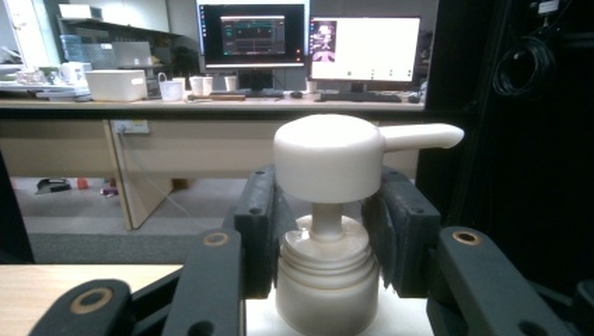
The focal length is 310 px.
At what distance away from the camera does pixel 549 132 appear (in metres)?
0.968

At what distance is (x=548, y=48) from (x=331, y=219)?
111.6cm

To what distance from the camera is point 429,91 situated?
111.7cm

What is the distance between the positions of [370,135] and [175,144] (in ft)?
5.328

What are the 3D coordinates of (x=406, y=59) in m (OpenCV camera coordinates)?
(0.608, -0.597, 1.671)

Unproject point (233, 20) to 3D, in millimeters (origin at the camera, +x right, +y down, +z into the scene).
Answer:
(-355, -828, 1703)

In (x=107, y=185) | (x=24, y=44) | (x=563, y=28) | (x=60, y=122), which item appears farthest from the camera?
(x=24, y=44)

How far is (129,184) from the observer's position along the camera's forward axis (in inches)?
64.94

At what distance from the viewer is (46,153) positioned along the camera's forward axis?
1.593 m

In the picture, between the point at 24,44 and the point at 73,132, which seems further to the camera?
the point at 24,44

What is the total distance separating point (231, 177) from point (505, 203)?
1236mm

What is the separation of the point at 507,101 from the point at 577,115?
0.665ft

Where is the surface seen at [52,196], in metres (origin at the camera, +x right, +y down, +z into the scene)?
(-1.704, 0.203, 2.110)

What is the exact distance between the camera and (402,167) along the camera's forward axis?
5.060ft

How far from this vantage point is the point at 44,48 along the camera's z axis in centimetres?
405.4

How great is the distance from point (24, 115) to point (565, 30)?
1.748 metres

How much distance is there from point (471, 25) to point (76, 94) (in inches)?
70.25

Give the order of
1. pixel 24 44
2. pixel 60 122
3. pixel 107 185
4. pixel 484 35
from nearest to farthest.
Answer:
pixel 484 35 < pixel 60 122 < pixel 107 185 < pixel 24 44

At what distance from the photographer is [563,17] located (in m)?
0.855

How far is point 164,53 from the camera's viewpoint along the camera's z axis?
4566mm

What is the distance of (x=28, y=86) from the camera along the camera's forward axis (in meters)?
1.584

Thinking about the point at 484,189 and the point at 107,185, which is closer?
the point at 484,189

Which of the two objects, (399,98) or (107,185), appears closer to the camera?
(399,98)
